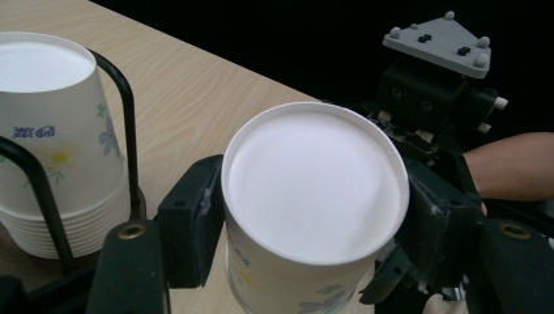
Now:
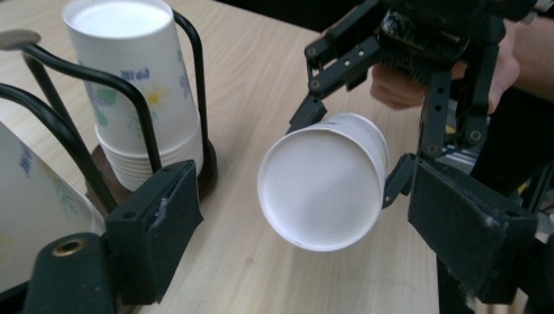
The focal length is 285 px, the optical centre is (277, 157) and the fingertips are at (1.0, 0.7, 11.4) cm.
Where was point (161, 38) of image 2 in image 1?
[76, 92]
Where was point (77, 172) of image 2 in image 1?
out of view
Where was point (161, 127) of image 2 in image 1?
[69, 188]
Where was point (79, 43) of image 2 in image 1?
out of view
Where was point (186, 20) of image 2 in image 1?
[117, 69]
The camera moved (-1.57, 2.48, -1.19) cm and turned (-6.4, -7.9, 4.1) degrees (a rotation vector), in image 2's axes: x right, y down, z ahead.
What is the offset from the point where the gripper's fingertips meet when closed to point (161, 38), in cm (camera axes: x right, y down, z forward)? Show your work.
Match in image 1: (76, 92)
Lens distortion: small
Without the rotation = (76, 92) rotated by (6.4, 7.9, -4.1) degrees = (121, 77)
Shift in x = 121 - 161 = -40 px
Pixels from centre = 121 - 277 = -156 px
Depth = (focal length × move right - pixels from centre × move ahead) / shift = (285 × (-1.57) - (-156) × (-1.19)) / (-40) = (-447.45 - 185.64) / (-40) = -633.09 / (-40) = 15.8 cm
Right of the camera = (x - centre x) × depth / focal length = (161 - 277) × 15.8 / 285 = -6.4 cm
Down from the camera = (y - centre y) × depth / focal length = (38 - 157) × 15.8 / 285 = -6.6 cm
From the fingertips = (right, down, depth) - fingertips = (-6.4, -6.6, 15.8) - (1.0, 0.7, 11.4) = (-7.4, -7.3, 4.4) cm
Would the fingertips close on that exact spot? no
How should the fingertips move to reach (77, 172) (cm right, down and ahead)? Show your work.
Match in image 1: out of view, so can't triangulate
Estimated depth ≈ 24.5 cm
Right of the camera ≈ -17.4 cm
Down from the camera ≈ 1.3 cm
From the fingertips = (right, down, depth) - fingertips = (-17.4, 1.3, 24.5) - (1.0, 0.7, 11.4) = (-18.4, 0.6, 13.1) cm
Would the fingertips close on that exact spot? no
